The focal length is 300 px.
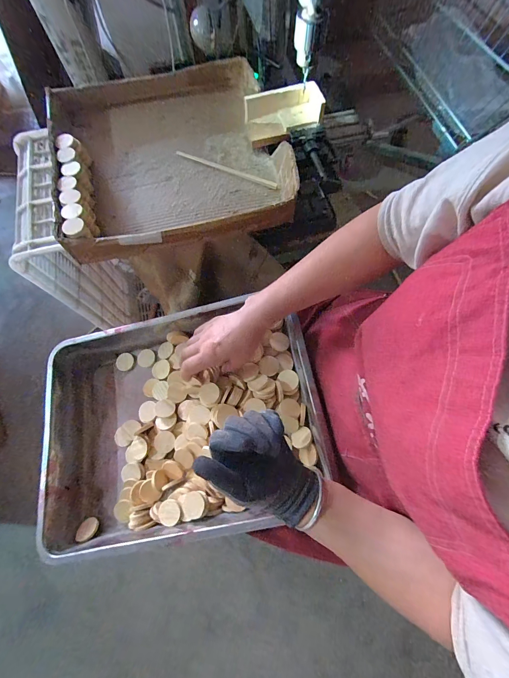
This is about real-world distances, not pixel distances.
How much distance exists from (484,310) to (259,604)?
112.6 centimetres

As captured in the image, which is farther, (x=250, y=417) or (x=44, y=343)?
(x=44, y=343)

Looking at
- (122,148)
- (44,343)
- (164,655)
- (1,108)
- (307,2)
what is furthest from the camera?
(1,108)

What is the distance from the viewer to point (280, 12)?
1.971 feet

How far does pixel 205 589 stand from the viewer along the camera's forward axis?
3.076ft

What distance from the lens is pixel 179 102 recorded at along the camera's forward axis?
0.656 metres

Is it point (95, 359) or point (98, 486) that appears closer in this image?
point (98, 486)

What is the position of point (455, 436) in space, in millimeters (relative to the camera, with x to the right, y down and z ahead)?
(135, 66, 201)

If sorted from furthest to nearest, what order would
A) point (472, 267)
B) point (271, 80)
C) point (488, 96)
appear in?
point (488, 96)
point (271, 80)
point (472, 267)

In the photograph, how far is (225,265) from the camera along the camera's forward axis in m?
0.704

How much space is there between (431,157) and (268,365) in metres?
0.859

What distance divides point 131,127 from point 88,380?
537 millimetres

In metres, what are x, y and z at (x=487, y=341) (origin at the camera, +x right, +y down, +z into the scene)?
(0.161, 0.002, 0.206)

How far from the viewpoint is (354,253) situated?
0.396 metres

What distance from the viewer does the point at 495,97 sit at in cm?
77.2

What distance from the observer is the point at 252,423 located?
0.340 meters

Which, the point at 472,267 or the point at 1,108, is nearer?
the point at 472,267

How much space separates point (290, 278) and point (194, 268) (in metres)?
0.311

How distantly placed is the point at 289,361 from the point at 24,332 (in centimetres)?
110.7

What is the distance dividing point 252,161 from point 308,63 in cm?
17.8

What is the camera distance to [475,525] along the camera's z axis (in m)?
0.191

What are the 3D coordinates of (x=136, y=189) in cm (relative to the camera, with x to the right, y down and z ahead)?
(-23.3, -29.6, 59.2)

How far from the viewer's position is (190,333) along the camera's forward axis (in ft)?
1.816
